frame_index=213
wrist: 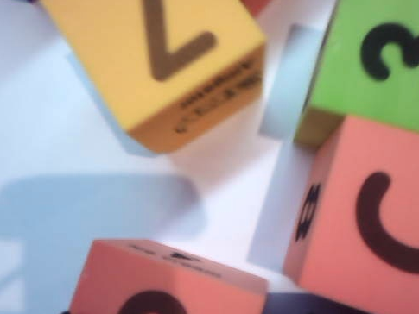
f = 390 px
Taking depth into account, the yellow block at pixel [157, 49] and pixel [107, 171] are 66 millimetres apart.
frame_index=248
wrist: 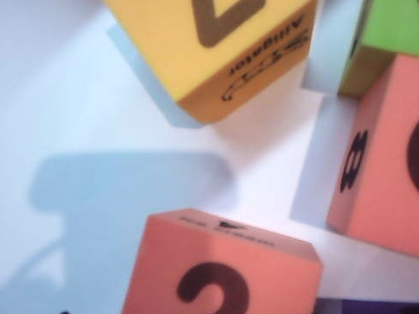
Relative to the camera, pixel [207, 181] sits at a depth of 159 millimetres.
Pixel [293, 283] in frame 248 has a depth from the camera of 100 millimetres.
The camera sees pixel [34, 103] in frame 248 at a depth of 175 millimetres.
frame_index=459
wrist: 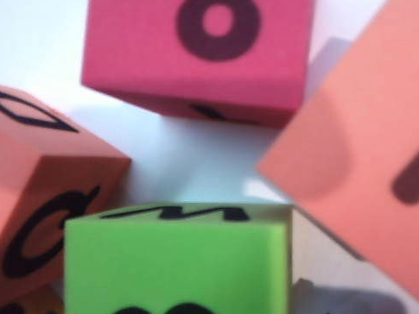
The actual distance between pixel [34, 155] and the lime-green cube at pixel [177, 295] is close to 46 millimetres.
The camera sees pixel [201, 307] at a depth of 83 millimetres.
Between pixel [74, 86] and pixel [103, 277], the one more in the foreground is pixel [103, 277].
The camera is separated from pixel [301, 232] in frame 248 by 150 millimetres.
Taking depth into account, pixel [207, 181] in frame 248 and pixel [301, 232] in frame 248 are 42 millimetres apart.
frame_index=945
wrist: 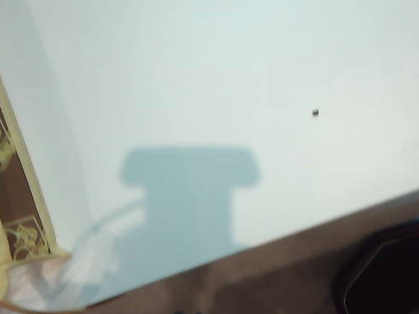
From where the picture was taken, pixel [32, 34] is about 289 millimetres away.
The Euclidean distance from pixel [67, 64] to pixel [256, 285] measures 842 millimetres.
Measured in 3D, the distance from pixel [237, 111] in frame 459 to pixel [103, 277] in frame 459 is 50 millimetres.
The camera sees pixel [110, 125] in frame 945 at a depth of 272 millimetres.
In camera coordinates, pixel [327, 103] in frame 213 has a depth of 109 millimetres.
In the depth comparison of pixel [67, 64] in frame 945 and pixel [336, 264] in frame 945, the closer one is pixel [67, 64] in frame 945.
